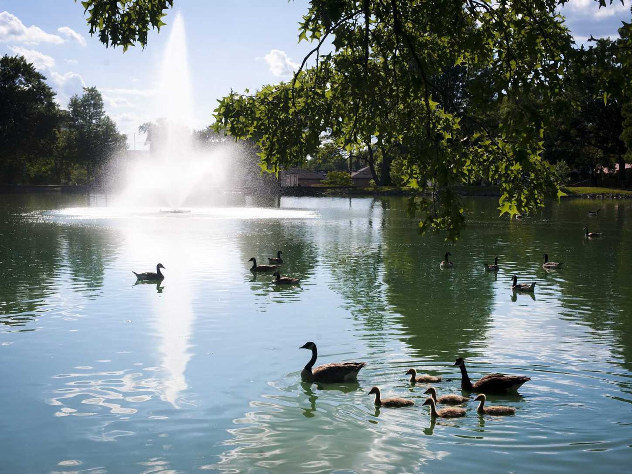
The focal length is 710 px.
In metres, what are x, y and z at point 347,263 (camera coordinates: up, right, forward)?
(-1.21, 1.46, 32.69)

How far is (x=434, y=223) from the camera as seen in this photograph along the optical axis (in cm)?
1389

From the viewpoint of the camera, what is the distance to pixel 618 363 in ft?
51.2

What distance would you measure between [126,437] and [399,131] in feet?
27.4

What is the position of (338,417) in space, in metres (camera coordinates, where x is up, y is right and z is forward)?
(-3.22, 0.40, 12.59)

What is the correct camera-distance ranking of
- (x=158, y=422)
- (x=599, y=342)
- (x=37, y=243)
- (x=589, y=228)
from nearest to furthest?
(x=158, y=422), (x=599, y=342), (x=37, y=243), (x=589, y=228)

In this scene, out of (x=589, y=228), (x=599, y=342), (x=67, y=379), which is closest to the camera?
(x=67, y=379)

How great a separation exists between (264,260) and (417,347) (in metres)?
17.5

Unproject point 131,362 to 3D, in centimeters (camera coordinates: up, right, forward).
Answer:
(-278, -409, 1564)

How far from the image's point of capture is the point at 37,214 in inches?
2406

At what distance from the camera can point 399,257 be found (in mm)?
34639

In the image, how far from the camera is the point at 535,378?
14437 mm

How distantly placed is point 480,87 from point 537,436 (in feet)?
19.8

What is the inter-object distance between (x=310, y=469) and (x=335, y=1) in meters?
7.94

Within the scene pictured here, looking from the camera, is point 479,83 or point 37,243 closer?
point 479,83

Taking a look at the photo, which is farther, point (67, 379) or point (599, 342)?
point (599, 342)

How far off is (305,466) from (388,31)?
382 inches

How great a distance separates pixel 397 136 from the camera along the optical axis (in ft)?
51.6

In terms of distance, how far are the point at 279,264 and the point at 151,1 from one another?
1755cm

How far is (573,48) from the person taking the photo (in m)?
13.3

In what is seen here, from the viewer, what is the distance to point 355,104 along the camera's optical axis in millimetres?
14737

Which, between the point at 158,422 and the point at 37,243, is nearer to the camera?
the point at 158,422

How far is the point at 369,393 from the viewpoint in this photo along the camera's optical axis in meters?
13.3
